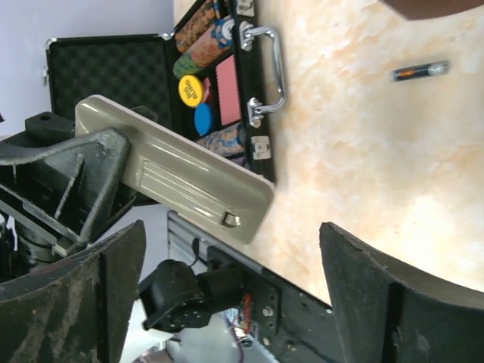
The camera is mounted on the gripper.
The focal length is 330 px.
**Question:** how far forward must the claw go to be level with the grey plastic cover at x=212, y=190
Measure in m.
**Answer:** 0.040

**Question:** Work out how far left or right the grey plastic cover is from the claw. Measure in m. Count right as positive.
**Answer:** -0.012

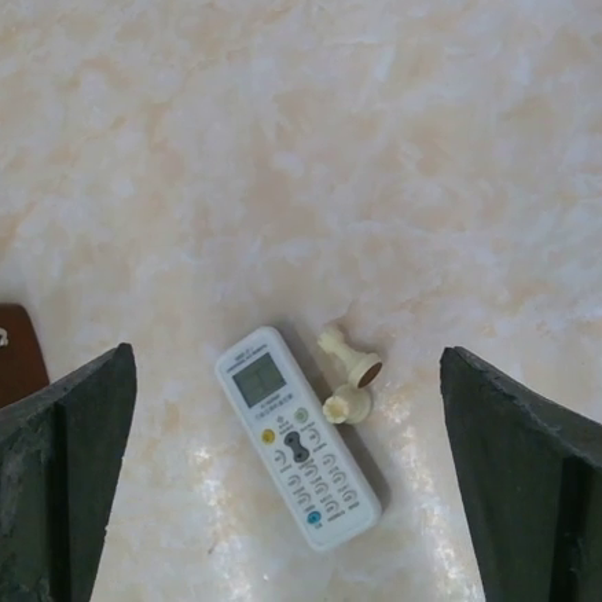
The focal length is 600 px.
**Question:** how far forward must the claw go to be level with the remote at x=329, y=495
Measure in m.
**Answer:** 0.043

**Question:** Work out how far left or right the remote is from the claw. Measure in m. Use signs: + is right.
**Answer:** 0.019

